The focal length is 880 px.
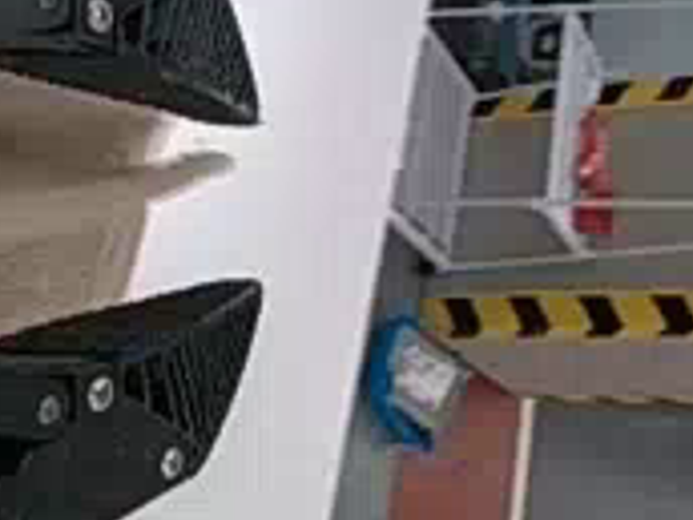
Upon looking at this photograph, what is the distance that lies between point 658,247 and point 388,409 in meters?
0.74

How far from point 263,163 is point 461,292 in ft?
6.17

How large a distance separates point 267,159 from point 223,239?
53 millimetres

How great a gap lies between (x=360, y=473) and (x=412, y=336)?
35.0 centimetres

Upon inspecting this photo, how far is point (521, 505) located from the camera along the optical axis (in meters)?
2.98

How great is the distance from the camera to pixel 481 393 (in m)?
2.78

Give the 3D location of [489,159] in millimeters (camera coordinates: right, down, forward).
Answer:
(401, -282, 2431)

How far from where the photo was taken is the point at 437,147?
231.2 centimetres

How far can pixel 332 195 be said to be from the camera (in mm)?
512

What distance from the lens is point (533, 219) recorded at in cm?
225.1

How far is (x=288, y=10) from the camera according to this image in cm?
48.3

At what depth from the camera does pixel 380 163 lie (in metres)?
0.56

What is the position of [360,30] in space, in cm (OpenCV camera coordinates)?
(1.0, -14.1, 54.3)

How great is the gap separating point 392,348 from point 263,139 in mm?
1678

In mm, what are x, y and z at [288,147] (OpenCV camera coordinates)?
(-28, -60, 480)

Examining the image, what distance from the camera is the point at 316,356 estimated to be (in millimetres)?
496

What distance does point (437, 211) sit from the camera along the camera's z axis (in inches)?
90.39
